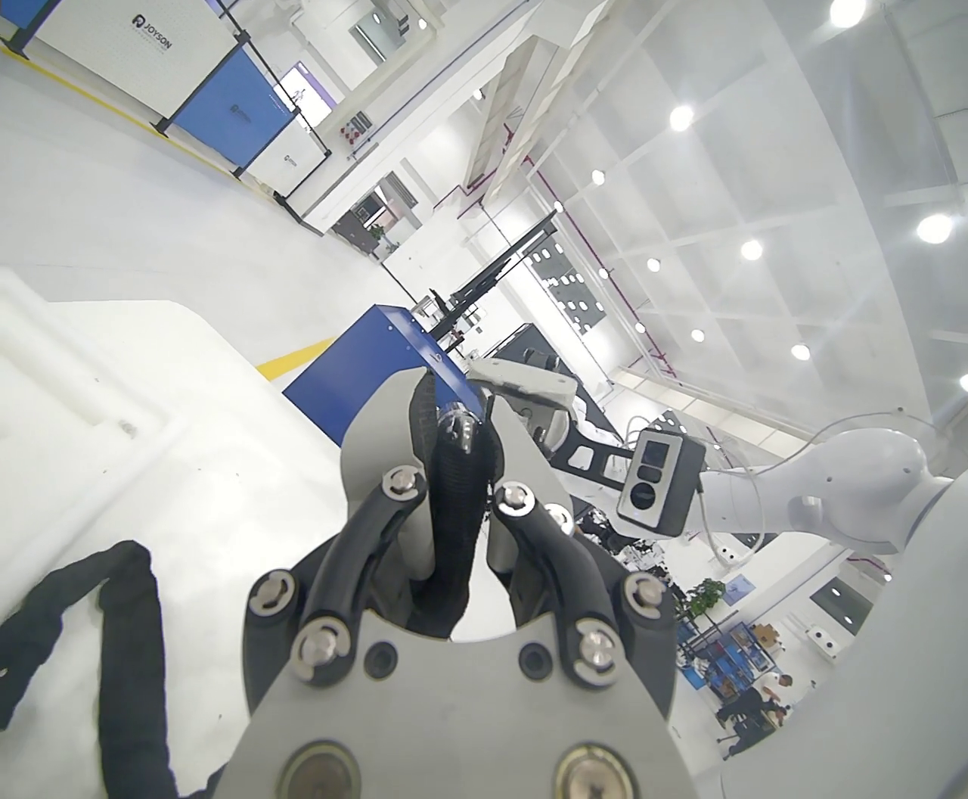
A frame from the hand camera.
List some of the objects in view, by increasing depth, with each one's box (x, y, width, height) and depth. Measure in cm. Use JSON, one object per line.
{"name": "blue partition panel", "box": [284, 306, 198, 139], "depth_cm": 68.4}
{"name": "blue partition panel", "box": [172, 48, 121, 119], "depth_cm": 360.2}
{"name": "white partition panel", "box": [247, 118, 77, 77], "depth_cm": 479.3}
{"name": "cardboard box", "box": [752, 624, 27, 26], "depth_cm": 532.2}
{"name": "green potted plant", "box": [685, 578, 41, 41], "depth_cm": 616.0}

